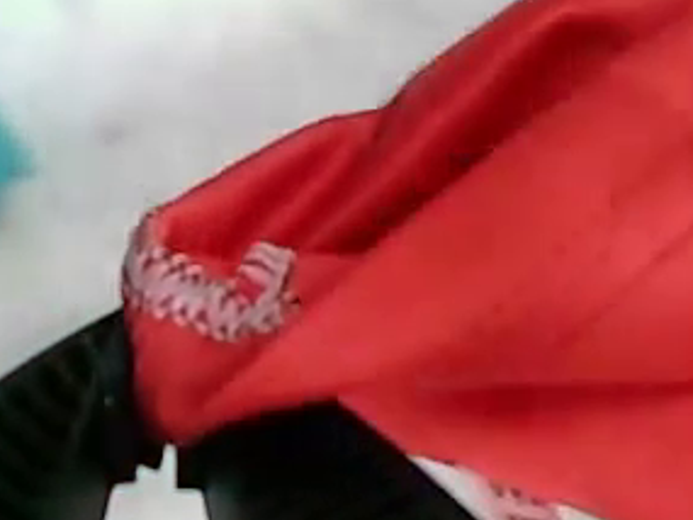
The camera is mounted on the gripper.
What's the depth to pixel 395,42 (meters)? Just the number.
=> 0.171
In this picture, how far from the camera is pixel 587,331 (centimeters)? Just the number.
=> 13.8
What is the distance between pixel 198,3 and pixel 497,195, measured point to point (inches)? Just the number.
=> 2.5
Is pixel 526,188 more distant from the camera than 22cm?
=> No
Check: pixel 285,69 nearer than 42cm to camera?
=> Yes
